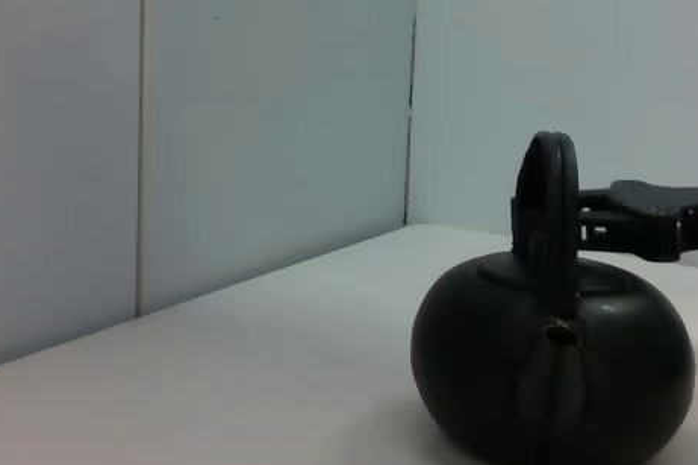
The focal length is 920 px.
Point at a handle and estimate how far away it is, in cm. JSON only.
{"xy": [547, 182], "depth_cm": 41.5}
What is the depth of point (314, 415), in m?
0.493
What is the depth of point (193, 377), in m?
0.543
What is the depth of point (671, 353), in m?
0.395
